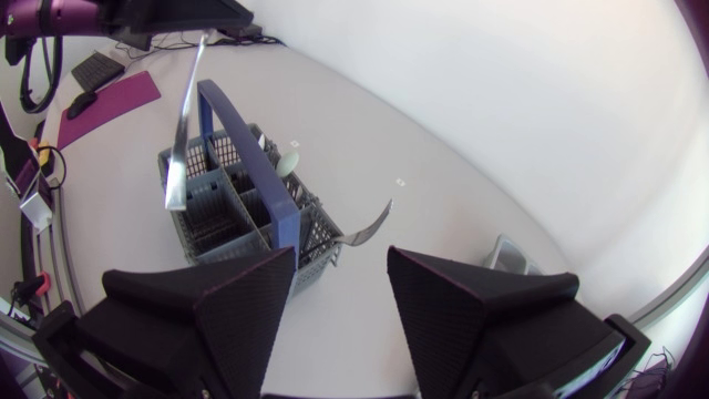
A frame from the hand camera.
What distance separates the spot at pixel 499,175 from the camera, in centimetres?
Around 62.2 cm
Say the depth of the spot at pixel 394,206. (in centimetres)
Around 47.1 cm
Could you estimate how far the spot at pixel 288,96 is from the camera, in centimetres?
Around 63.6 cm
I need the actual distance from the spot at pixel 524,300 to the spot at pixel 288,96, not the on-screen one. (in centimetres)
Around 67.9 cm
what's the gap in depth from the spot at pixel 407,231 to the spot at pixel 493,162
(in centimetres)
Around 18.0 cm
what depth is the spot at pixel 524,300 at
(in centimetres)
Around 4.2 cm
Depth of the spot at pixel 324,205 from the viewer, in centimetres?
Around 42.9 cm
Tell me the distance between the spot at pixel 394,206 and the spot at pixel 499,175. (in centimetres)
Around 38.3 cm
